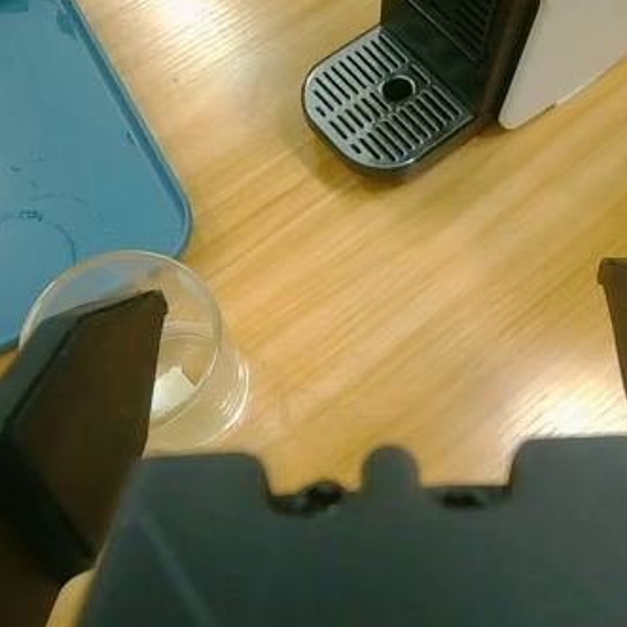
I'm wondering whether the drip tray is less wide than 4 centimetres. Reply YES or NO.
NO
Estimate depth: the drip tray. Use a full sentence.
The drip tray is at a depth of 32 centimetres.
